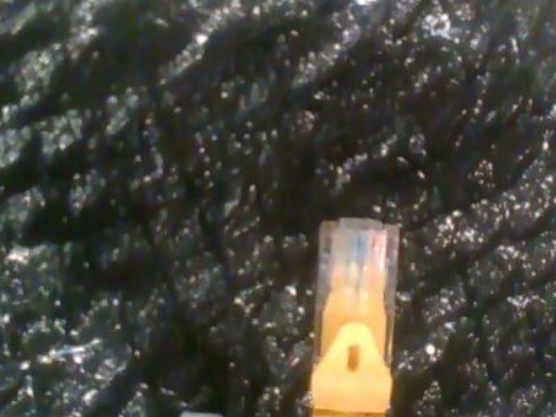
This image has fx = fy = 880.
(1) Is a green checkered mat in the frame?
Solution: no
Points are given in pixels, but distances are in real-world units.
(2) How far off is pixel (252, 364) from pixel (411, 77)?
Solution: 53 mm
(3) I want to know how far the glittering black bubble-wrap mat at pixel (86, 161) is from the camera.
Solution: 134 mm
